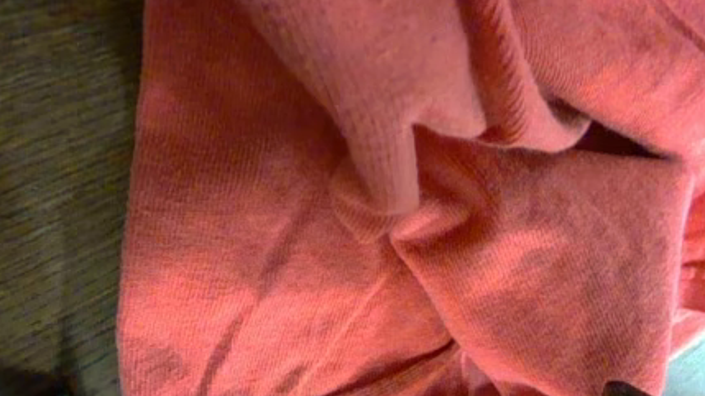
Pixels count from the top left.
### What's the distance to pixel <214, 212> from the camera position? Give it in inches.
3.5 in

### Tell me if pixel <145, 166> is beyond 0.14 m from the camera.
No

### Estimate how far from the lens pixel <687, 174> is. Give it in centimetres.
12.9 cm

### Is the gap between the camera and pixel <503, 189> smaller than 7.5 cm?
No

